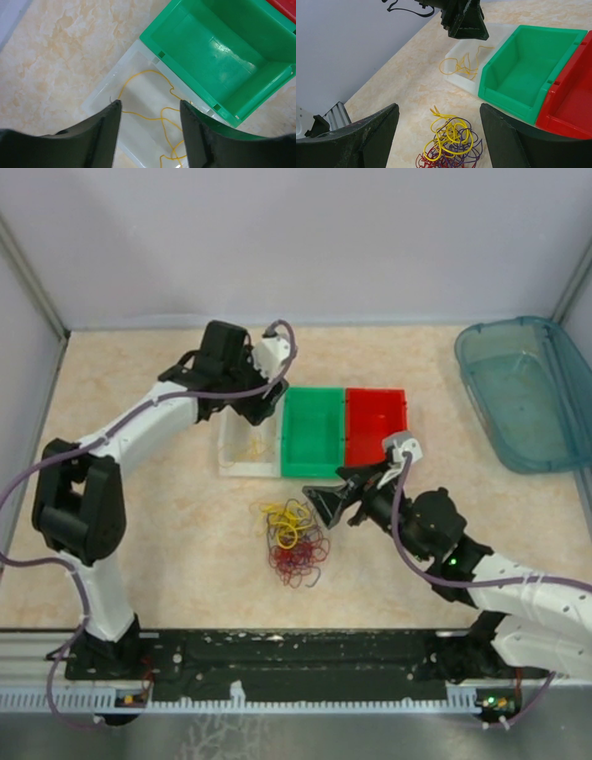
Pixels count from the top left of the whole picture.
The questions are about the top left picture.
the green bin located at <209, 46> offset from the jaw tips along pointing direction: 12.2 cm
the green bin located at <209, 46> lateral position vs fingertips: right by 9.5 cm
